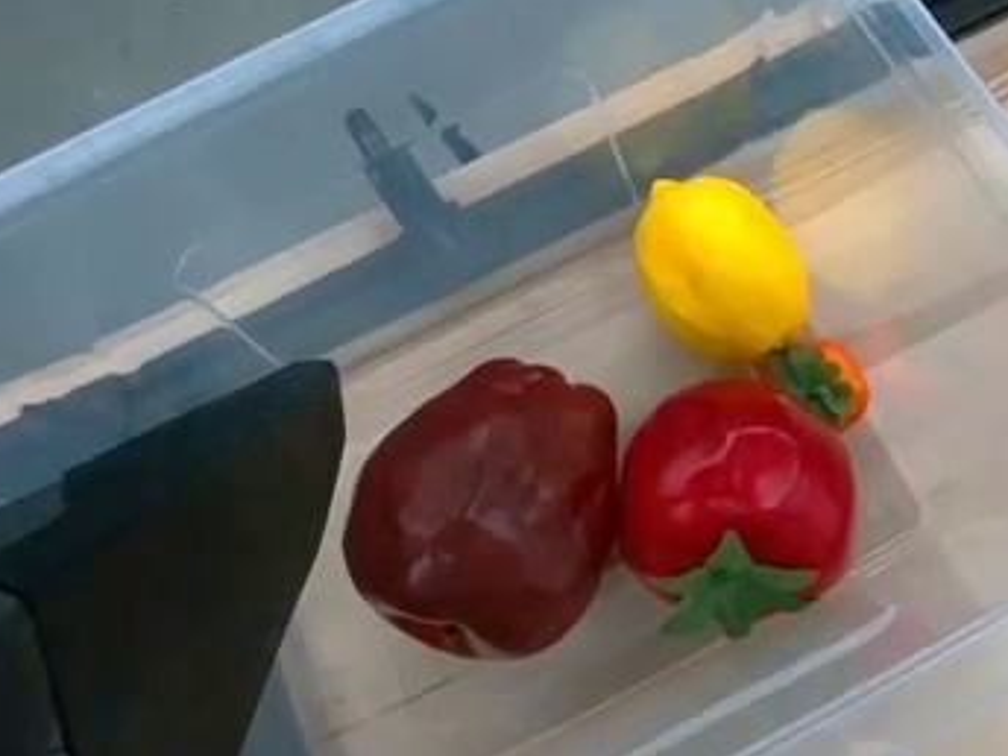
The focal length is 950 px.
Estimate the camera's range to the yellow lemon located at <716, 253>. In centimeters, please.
29.9 cm
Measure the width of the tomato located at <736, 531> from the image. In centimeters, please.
6.4 cm
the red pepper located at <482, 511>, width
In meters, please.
0.075 m
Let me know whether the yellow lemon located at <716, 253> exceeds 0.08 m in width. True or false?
false
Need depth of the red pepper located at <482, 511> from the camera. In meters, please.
0.258 m
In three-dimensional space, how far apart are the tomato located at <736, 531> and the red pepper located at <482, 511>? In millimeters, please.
69 mm
